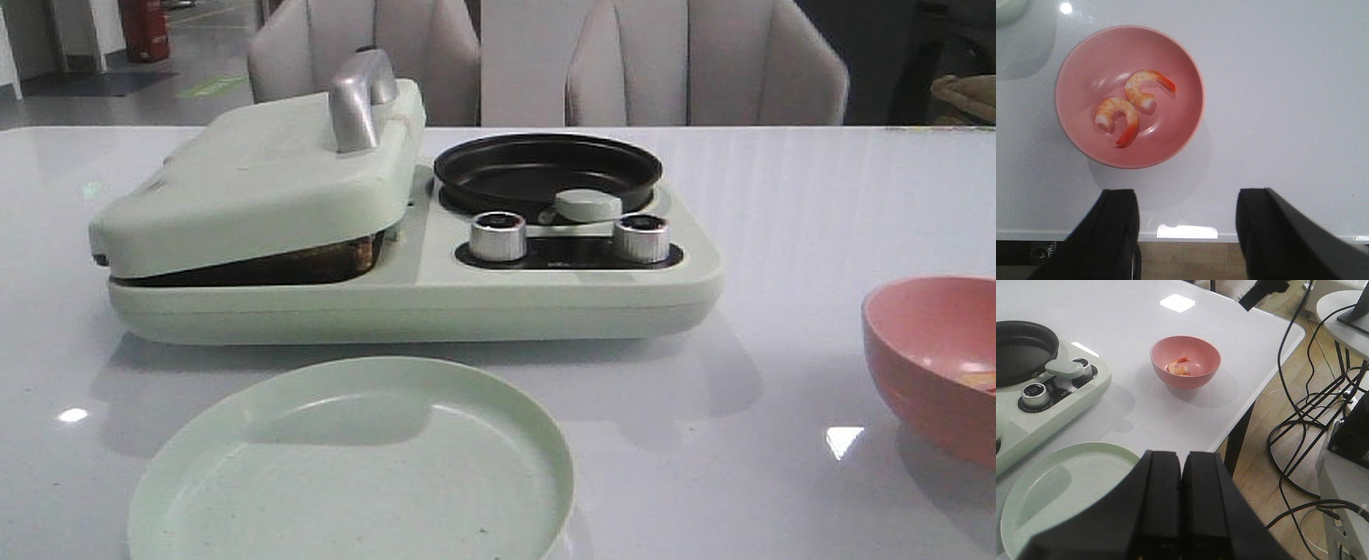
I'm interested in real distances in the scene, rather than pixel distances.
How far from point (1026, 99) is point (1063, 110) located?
0.272 feet

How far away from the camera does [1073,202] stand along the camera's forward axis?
30.5 centimetres

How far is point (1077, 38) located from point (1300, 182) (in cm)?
31.2

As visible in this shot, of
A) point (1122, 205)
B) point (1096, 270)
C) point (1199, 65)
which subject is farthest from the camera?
point (1199, 65)

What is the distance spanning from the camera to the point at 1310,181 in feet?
1.137

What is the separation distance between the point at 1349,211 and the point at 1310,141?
0.306 feet

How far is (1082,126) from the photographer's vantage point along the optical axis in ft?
0.940

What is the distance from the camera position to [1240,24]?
36.9 centimetres

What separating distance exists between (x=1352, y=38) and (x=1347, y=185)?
0.195 meters

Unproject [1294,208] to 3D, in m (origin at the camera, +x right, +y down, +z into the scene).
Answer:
(0.038, 0.025, 0.096)

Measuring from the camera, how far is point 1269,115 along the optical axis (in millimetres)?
353

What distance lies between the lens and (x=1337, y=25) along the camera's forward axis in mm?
389

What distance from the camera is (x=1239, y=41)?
36.4 cm

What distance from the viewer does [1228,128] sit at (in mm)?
344

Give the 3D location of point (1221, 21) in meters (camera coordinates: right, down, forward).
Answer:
(0.052, -0.142, 0.366)

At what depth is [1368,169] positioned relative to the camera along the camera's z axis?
1.181ft

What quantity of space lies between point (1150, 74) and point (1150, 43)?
0.037m

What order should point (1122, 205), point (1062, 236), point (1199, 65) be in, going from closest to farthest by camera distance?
point (1122, 205)
point (1062, 236)
point (1199, 65)

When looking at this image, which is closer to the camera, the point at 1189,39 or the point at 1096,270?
the point at 1096,270

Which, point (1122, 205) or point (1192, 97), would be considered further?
point (1192, 97)

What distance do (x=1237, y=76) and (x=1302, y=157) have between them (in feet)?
0.417

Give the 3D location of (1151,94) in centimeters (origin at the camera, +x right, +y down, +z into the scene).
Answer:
(-3.3, -4.4, 32.5)

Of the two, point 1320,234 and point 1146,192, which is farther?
point 1146,192
